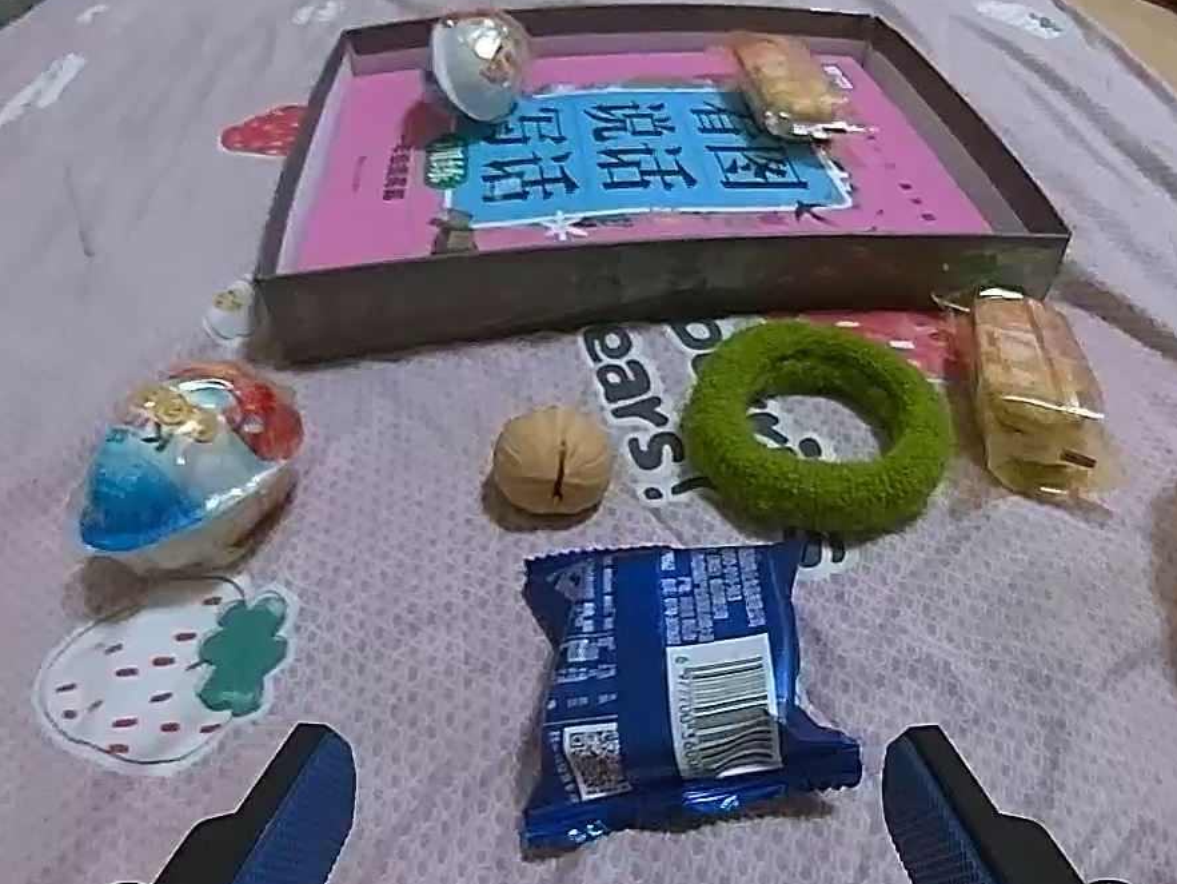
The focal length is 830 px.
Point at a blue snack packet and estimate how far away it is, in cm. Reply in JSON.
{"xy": [673, 691], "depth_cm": 16.9}
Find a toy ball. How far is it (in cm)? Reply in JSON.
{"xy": [482, 63], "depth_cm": 33.0}
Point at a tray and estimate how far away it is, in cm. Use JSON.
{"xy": [639, 297], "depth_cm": 27.9}
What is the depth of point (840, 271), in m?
0.28
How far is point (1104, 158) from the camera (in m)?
0.38
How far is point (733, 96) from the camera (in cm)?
38.5
